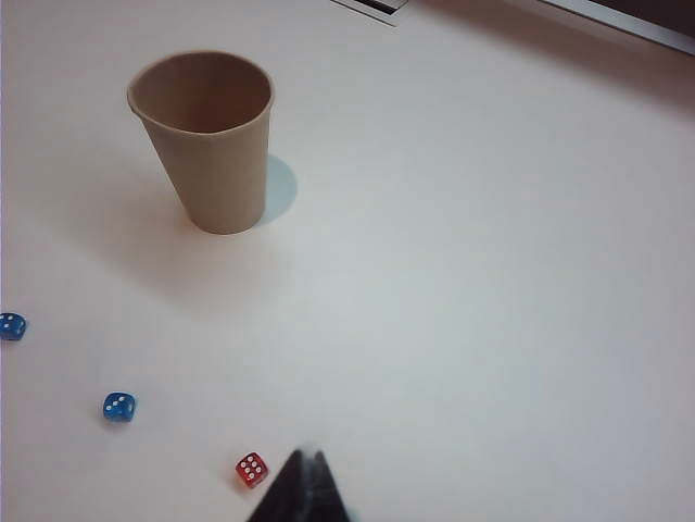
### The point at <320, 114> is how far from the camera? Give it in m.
0.405 metres.

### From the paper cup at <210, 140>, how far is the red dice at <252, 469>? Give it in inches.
6.4 inches.

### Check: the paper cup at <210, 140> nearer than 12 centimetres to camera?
No.

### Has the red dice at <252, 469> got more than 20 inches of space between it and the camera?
No.

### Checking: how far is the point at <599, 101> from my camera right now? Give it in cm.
44.4 centimetres.

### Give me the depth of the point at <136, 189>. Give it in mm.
343 millimetres.

